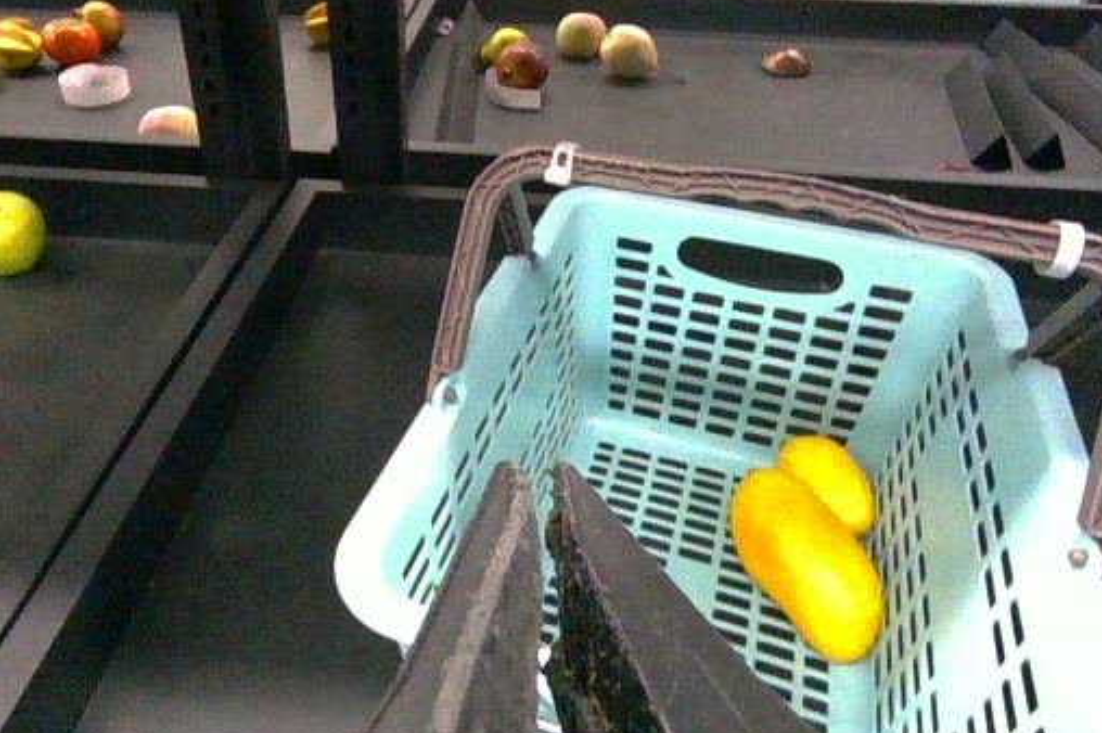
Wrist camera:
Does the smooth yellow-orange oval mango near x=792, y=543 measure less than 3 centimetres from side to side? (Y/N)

N

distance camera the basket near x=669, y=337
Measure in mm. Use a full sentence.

The estimated depth of the basket near x=669, y=337 from the camera is 625 millimetres.

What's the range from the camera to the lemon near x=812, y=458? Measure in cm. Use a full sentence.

From the lens, the lemon near x=812, y=458 is about 58.5 centimetres away.

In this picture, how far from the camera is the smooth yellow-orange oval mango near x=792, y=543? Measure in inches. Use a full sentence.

Relative to the camera, the smooth yellow-orange oval mango near x=792, y=543 sits at a depth of 20.7 inches.

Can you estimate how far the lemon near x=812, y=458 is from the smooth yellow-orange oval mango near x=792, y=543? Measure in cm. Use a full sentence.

From the smooth yellow-orange oval mango near x=792, y=543 to the lemon near x=812, y=458 it is 8.0 centimetres.

